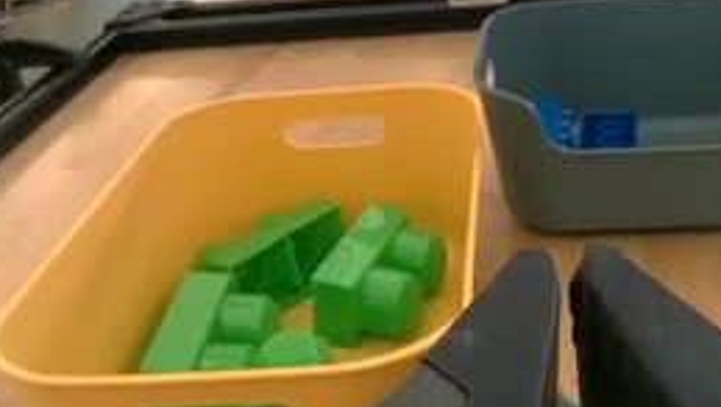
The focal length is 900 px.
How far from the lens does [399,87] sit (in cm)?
41.2

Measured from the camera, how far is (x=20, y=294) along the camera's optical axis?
0.991 feet

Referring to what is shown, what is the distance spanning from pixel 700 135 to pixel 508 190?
144 millimetres

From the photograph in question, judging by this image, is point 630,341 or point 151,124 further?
point 151,124

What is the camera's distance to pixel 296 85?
2.198 ft

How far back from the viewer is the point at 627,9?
492 millimetres

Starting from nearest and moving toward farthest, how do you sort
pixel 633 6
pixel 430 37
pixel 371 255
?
pixel 371 255
pixel 633 6
pixel 430 37

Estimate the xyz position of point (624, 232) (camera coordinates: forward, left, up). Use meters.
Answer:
(0.425, -0.128, -0.014)

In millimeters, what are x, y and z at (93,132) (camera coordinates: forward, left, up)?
(637, 178, 49)

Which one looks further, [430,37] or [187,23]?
[187,23]

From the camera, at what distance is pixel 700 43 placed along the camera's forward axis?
49.1 centimetres

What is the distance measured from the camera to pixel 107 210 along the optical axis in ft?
1.186

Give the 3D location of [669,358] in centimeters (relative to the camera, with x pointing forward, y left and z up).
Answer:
(7.4, -2.6, -1.3)

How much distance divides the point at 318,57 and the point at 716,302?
427 millimetres

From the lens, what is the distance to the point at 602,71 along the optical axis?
19.99 inches

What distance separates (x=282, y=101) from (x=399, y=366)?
0.664 ft

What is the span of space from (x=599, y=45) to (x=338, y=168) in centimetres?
18.0

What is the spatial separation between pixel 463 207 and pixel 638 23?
0.170 m

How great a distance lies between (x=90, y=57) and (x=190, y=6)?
126 millimetres

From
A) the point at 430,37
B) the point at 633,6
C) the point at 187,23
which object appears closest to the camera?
the point at 633,6

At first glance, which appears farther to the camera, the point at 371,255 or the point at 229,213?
the point at 229,213

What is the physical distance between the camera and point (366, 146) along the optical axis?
42.3 cm

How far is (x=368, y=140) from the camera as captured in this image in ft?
1.405
